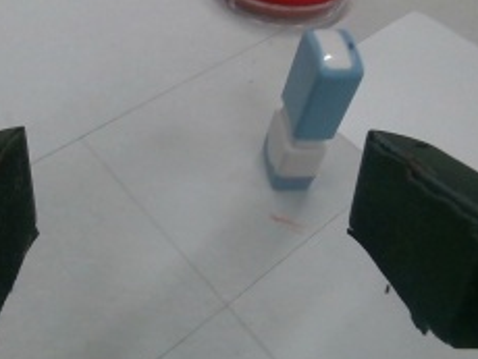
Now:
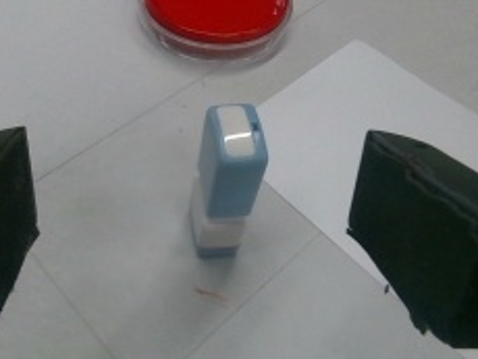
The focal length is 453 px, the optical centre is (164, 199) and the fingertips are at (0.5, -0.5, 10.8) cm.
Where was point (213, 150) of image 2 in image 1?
[308, 70]
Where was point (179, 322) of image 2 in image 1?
[257, 243]
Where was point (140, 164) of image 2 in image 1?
[213, 109]
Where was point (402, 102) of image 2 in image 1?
[461, 69]
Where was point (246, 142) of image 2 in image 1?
[343, 59]
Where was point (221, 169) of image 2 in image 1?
[318, 82]
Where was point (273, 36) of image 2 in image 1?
[337, 2]
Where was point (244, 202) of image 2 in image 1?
[332, 122]
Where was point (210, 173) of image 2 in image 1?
[303, 92]
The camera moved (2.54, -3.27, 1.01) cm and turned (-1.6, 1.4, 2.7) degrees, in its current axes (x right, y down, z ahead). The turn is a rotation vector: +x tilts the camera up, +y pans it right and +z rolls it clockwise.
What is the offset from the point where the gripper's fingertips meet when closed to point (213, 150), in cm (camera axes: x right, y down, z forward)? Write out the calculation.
In image 1: (308, 70)
Lens distortion: small
Without the rotation = (308, 70) rotated by (1.6, -1.4, -2.7) degrees = (291, 51)
Disparity in y = 51 - 150 = -99 px
Pixels from centre = 51 - 199 = -148 px
Depth = (focal length * move down - pixels from centre * move ahead) / disparity = (453 * (-3.27) - (-148) * 1.01) / (-99) = (-1481.31 - (-149.48)) / (-99) = -1331.83 / (-99) = 13.5 cm
Right of the camera = (x - centre x) * depth / focal length = (213 - 164) * 13.5 / 453 = 1.5 cm
Down from the camera = (y - centre y) * depth / focal length = (150 - 199) * 13.5 / 453 = -1.5 cm
Offset = (right, down, depth) - fingertips = (1.5, -1.5, 13.5) - (0.5, -0.5, 10.8) = (1.0, -1.0, 2.7) cm
Between the fingers? no
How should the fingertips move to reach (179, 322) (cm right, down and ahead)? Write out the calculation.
In image 1: (257, 243)
Lens distortion: small
Without the rotation = (257, 243) rotated by (1.6, -1.4, -2.7) degrees = (247, 226)
Disparity in y = 226 - 322 = -96 px
Pixels from centre = 226 - 199 = 27 px
Depth = (focal length * move down - pixels from centre * move ahead) / disparity = (453 * (-3.27) - 27 * 1.01) / (-96) = (-1481.31 - 27.27) / (-96) = -1508.58 / (-96) = 15.7 cm
Right of the camera = (x - centre x) * depth / focal length = (179 - 164) * 15.7 / 453 = 0.5 cm
Down from the camera = (y - centre y) * depth / focal length = (322 - 199) * 15.7 / 453 = 4.3 cm
Offset = (right, down, depth) - fingertips = (0.5, 4.3, 15.7) - (0.5, -0.5, 10.8) = (0.0, 4.8, 4.9) cm
Between the fingers? no
